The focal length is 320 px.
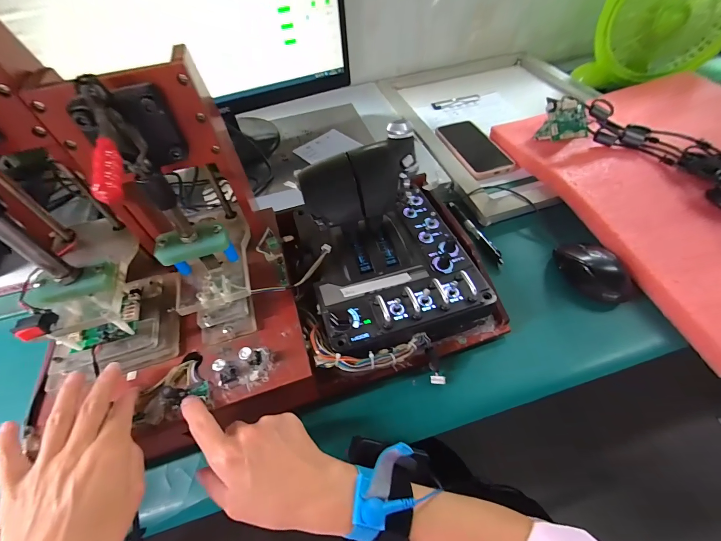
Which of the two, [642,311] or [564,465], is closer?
[642,311]

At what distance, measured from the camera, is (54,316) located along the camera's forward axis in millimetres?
266

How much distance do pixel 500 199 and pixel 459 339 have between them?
0.253 metres

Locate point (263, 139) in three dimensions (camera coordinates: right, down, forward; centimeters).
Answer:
(-19.1, -25.8, 64.0)

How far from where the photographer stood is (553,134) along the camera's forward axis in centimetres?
50.4

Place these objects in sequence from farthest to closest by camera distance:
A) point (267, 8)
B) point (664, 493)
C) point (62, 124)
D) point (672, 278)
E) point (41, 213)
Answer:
point (664, 493)
point (267, 8)
point (672, 278)
point (41, 213)
point (62, 124)

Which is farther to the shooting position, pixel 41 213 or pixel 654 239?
pixel 654 239

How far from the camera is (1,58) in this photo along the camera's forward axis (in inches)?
8.38

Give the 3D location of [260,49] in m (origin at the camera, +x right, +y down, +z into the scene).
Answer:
(-0.168, -0.371, 0.546)

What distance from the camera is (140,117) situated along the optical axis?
0.225 m

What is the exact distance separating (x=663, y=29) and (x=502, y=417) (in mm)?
1242

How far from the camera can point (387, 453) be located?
0.767 ft

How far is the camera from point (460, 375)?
14.22 inches

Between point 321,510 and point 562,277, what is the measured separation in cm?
38.6

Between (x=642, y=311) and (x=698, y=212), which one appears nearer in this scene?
(x=642, y=311)

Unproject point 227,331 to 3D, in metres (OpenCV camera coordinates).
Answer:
(-0.131, 0.061, 0.314)

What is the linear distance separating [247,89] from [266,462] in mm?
597

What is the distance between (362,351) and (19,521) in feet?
0.817

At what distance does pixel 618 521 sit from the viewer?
1.068 metres

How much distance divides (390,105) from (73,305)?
2.180 feet

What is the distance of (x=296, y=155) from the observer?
0.619 m

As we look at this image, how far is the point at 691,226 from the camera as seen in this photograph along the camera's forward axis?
42.4cm

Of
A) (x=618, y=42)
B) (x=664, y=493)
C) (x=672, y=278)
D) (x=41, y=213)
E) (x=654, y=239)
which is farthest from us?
(x=664, y=493)
